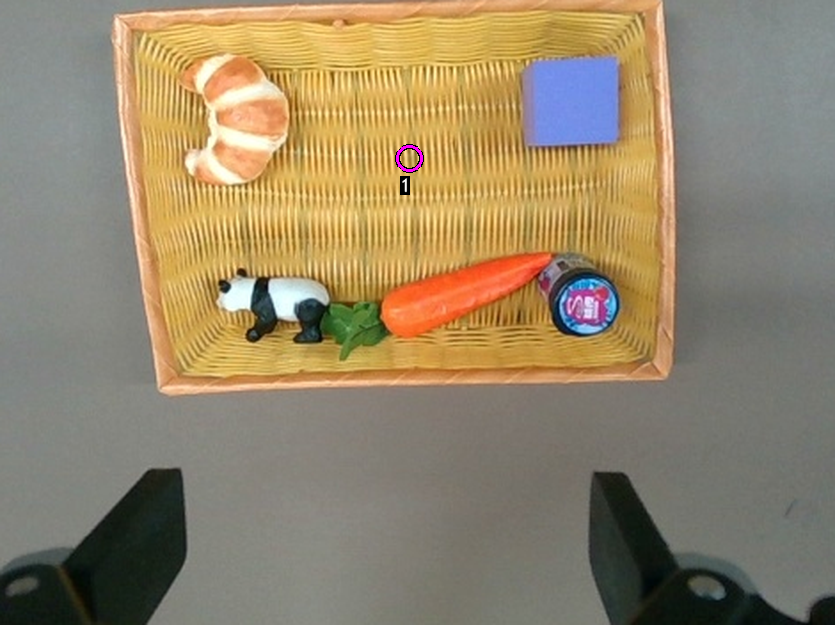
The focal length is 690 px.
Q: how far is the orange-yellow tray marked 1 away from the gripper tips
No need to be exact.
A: 42 centimetres.
